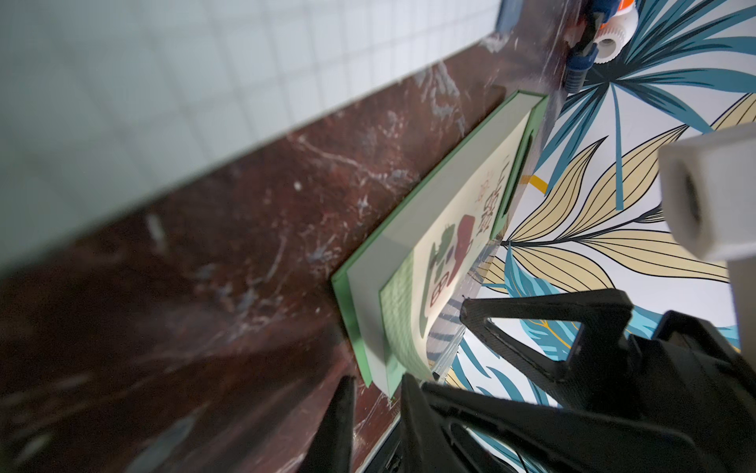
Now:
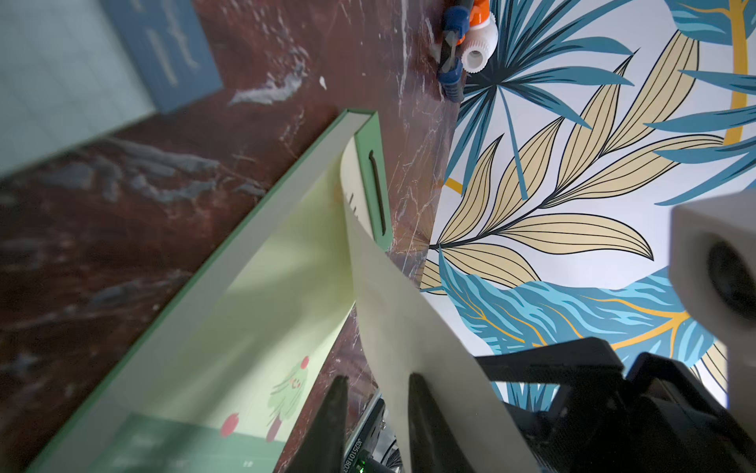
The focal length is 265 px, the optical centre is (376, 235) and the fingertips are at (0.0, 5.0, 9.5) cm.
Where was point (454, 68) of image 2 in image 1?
[589, 54]
